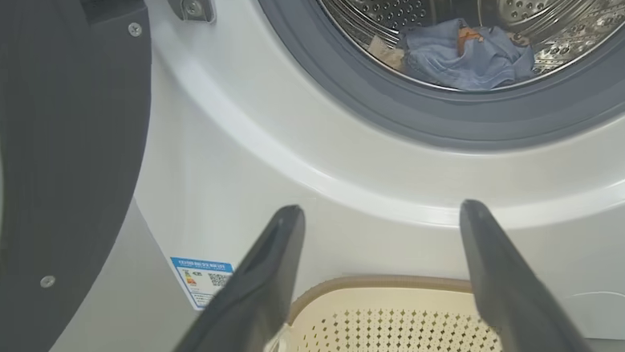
(1) Which object, point x=337, y=318 or point x=480, y=97, has more distance to the camera?
Solution: point x=337, y=318
(2) Do you think point x=2, y=21 or point x=385, y=145 is closer to the camera?
Solution: point x=2, y=21
(3) Depth estimate for point x=12, y=132, please. In millimeters, please. Digits only.
Solution: 196
(4) Point x=385, y=145 and point x=2, y=21: distance? In millimeters, please. Digits only.
Solution: 233
(5) Give me the range from the camera to point x=375, y=243. In millimeters, please. Digits only.
Solution: 375
(6) What distance separates point x=502, y=209 from point x=337, y=318? In millimeters, please. Digits only.
Solution: 210
(7) At what distance from the camera does point x=502, y=209 appear? In millimeters, please. Digits only.
Solution: 332
(8) Please estimate how far point x=375, y=243 lies from point x=12, y=132. In millimeters, please. Digits only.
Solution: 275
